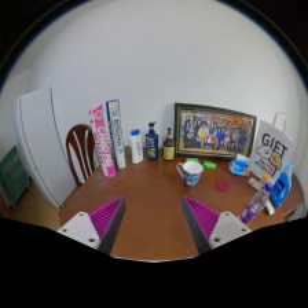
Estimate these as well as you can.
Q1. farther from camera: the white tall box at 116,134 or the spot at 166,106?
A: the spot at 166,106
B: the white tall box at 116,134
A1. A: the spot at 166,106

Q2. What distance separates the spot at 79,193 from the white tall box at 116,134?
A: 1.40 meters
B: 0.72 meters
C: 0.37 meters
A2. C: 0.37 meters

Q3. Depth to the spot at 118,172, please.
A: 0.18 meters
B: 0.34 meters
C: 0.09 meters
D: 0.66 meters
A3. D: 0.66 meters

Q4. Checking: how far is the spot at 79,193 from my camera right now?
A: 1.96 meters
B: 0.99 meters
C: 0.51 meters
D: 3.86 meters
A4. C: 0.51 meters

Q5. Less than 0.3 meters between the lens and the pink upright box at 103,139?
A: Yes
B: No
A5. B: No

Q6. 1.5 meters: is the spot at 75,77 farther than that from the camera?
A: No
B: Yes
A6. A: No

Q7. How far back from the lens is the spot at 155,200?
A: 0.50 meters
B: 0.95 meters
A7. A: 0.50 meters

